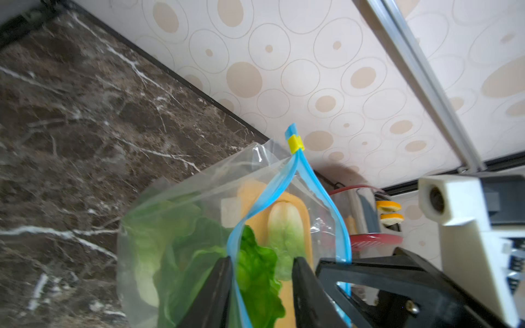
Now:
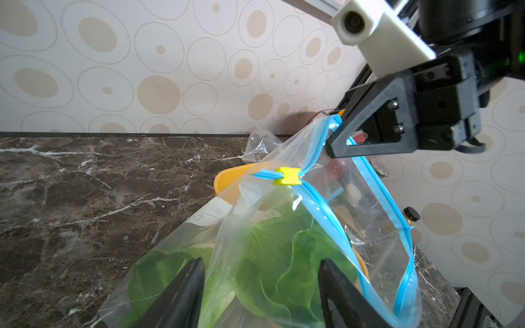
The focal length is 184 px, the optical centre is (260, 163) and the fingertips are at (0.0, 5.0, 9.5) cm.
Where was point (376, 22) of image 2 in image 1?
[460, 220]
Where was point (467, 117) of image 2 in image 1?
out of view
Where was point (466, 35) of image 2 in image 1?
out of view
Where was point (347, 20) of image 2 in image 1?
[433, 193]
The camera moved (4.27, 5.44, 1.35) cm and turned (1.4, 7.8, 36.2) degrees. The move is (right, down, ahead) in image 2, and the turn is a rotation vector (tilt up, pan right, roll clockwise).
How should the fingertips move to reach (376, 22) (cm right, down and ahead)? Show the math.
In image 1: (460, 220)
Lens distortion: small, but non-square pixels can throw off triangulation
Depth ≈ 15.1 cm
Right of the camera ≈ 9.6 cm
Down from the camera ≈ -10.9 cm
Offset = (right, down, depth) − fingertips = (9.6, -10.9, 15.1) − (0.0, 5.0, 9.5) = (9.6, -15.9, 5.6) cm
Between the fingers? no
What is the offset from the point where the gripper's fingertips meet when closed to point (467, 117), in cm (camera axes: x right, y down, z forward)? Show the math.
In image 1: out of view, so can't triangulate
Depth ≈ 14.1 cm
Right of the camera ≈ 15.9 cm
Down from the camera ≈ -3.3 cm
Offset = (right, down, depth) − fingertips = (15.9, -3.3, 14.1) − (0.0, 5.0, 9.5) = (15.9, -8.3, 4.6) cm
Between the fingers? no
